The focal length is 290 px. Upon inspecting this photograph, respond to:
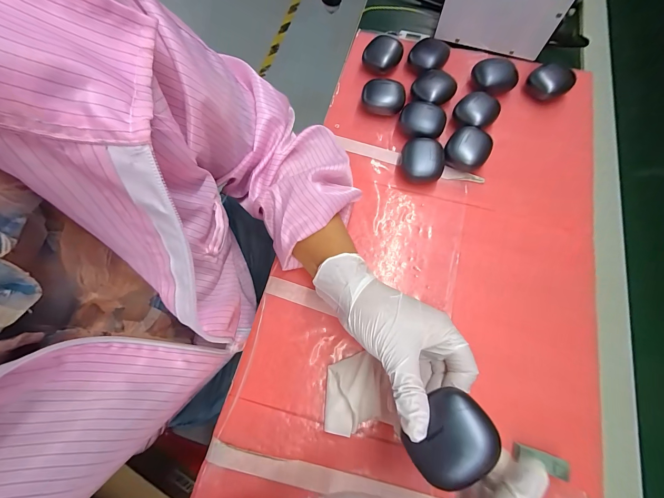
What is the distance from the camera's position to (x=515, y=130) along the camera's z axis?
1.304ft

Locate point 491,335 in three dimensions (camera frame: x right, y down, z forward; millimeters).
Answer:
(165, 89, 302)

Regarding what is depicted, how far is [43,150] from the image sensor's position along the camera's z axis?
0.394 ft

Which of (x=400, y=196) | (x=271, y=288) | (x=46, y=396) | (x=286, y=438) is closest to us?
(x=46, y=396)

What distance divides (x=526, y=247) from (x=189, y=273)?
13.58 inches

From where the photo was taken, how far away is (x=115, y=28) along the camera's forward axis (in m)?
0.139

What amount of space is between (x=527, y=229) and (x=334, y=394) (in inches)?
11.20

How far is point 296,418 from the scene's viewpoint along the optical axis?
0.276m

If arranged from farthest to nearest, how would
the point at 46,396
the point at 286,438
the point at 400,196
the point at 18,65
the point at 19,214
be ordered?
the point at 400,196, the point at 286,438, the point at 46,396, the point at 19,214, the point at 18,65

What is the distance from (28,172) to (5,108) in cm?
2.8

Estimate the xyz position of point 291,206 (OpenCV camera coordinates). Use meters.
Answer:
(-0.036, -0.039, 0.266)

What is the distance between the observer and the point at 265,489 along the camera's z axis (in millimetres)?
255

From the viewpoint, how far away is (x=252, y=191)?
0.300 meters

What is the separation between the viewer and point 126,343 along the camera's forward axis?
0.191 m

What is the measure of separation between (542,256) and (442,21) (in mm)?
372

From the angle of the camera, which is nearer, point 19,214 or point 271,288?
point 19,214

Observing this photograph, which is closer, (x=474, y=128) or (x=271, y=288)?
(x=271, y=288)

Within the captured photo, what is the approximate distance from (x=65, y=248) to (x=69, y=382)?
0.078 meters

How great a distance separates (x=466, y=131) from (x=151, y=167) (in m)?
0.350

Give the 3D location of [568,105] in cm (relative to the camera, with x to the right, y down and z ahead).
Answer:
(32.2, -19.6, 39.8)

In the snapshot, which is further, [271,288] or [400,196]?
[400,196]

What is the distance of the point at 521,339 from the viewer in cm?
29.9

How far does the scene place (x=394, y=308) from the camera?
0.220 metres
